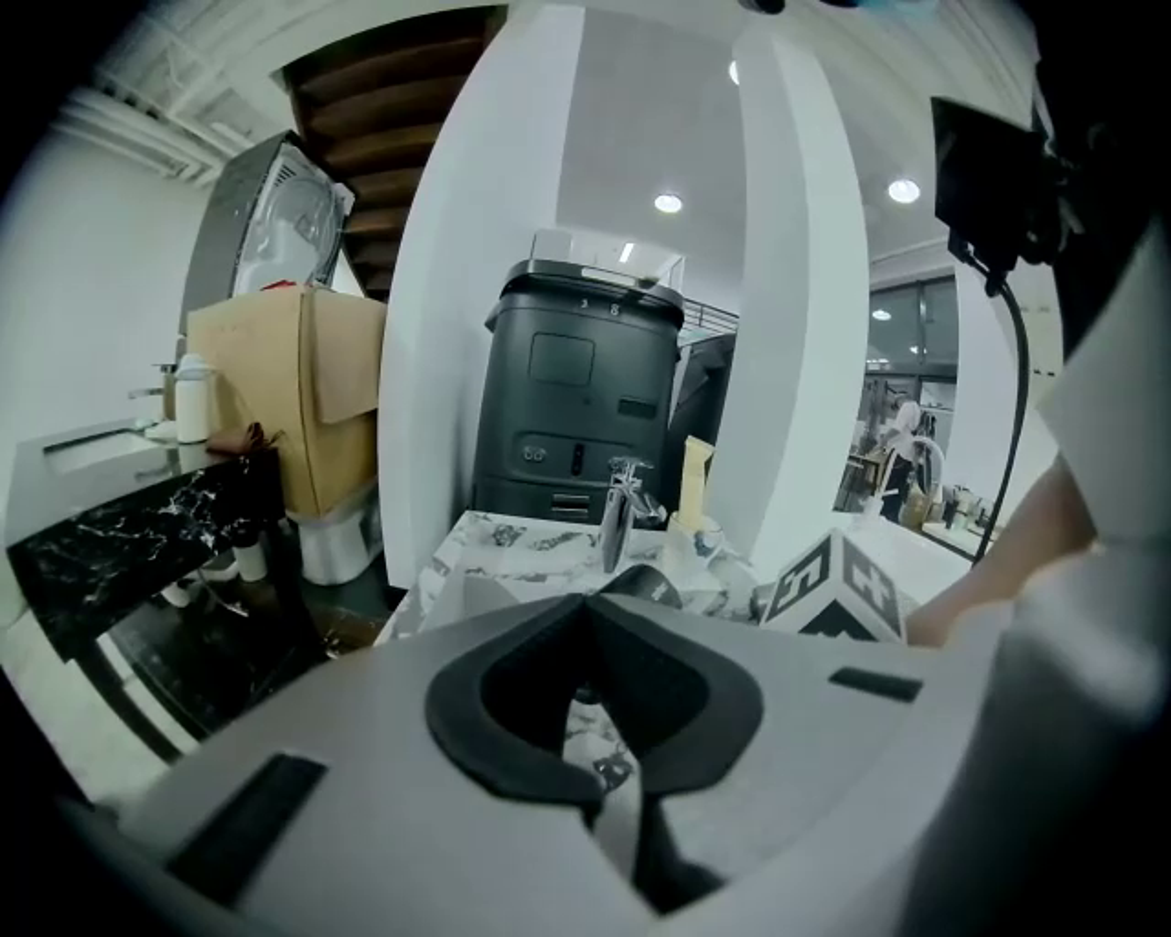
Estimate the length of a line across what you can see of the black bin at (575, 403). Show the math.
Physical span ≈ 51.4 cm
Opposite edges: (485, 381), (670, 405)
Apparent span = √((670 - 485)² + (405 - 381)²) = 187 px
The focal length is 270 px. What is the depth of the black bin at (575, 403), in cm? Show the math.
Distance from the camera = focal length × physical span / apparent span = 270 × 51.4 / 187 = 74.2 cm
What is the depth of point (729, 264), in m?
4.901
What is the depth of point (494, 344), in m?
0.690
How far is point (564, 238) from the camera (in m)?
1.609
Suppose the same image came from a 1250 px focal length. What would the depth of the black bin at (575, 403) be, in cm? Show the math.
Distance from the camera = focal length × physical span / apparent span = 1250 × 51.4 / 187 = 343.6 cm
